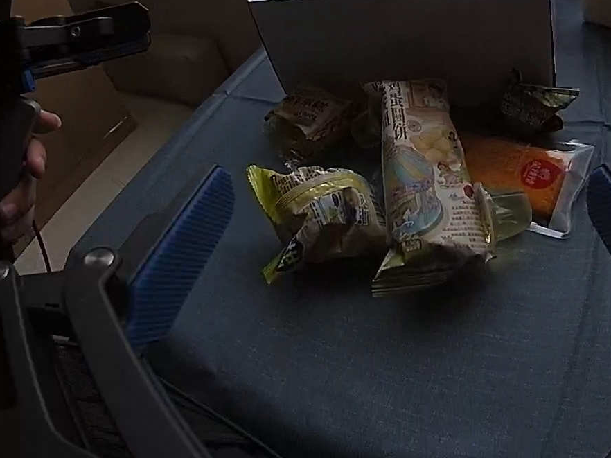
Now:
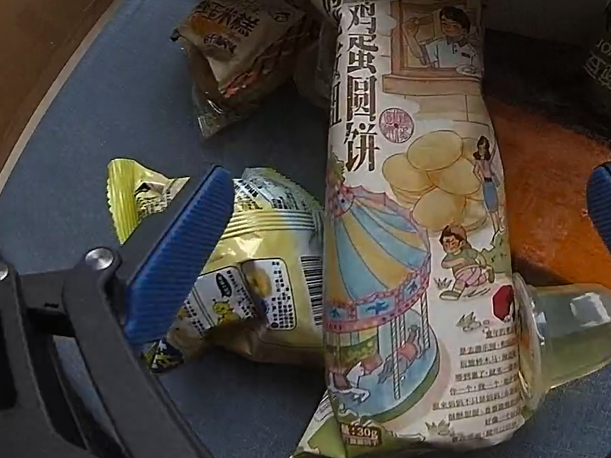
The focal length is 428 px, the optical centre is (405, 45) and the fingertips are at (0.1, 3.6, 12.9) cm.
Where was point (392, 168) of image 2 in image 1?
[413, 139]
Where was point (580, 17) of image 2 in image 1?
[498, 89]
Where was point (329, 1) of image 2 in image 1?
[376, 84]
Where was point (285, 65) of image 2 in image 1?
[344, 127]
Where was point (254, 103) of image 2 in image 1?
[323, 151]
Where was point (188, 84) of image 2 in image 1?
[271, 148]
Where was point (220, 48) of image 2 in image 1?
[306, 118]
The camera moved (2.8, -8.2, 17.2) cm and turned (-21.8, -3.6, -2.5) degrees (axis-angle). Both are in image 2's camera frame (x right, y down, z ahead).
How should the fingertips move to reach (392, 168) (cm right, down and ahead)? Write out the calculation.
In image 1: (413, 139)
Lens distortion: small
Without the rotation = (413, 139) rotated by (21.8, 3.6, 2.5) degrees = (440, -25)
Disparity in y = -25 − 168 = -193 px
Pixels from centre = -25 − 45 = -70 px
Depth = (focal length × move down − pixels from centre × move ahead) ÷ disparity = (428 × (-8.2) − (-70) × 17.2) ÷ (-193) = (-3509.6 − (-1204)) ÷ (-193) = -2305.6 ÷ (-193) = 11.9 cm
Right of the camera ≈ -0.4 cm
Down from the camera ≈ 3.6 cm
Offset = (right, down, depth) − fingertips = (-0.4, 3.6, 11.9) − (0.1, 3.6, 12.9) = (-0.5, 0.0, -1.0) cm
Between the fingers? yes
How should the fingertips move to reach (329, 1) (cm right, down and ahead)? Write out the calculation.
In image 1: (376, 84)
Lens distortion: small
Without the rotation = (376, 84) rotated by (21.8, 3.6, 2.5) degrees = (405, -83)
Disparity in y = -83 − 1 = -84 px
Pixels from centre = -83 − 45 = -128 px
Depth = (focal length × move down − pixels from centre × move ahead) ÷ disparity = (428 × (-8.2) − (-128) × 17.2) ÷ (-84) = (-3509.6 − (-2201.6)) ÷ (-84) = -1308 ÷ (-84) = 15.6 cm
Right of the camera = (x − centre x) × depth ÷ focal length = (329 − 405) × 15.6 ÷ 428 = -2.8 cm
Down from the camera = (y − centre y) × depth ÷ focal length = (1 − 45) × 15.6 ÷ 428 = -1.6 cm
Offset = (right, down, depth) − fingertips = (-2.8, -1.6, 15.6) − (0.1, 3.6, 12.9) = (-2.9, -5.2, 2.7) cm
Between the fingers? no
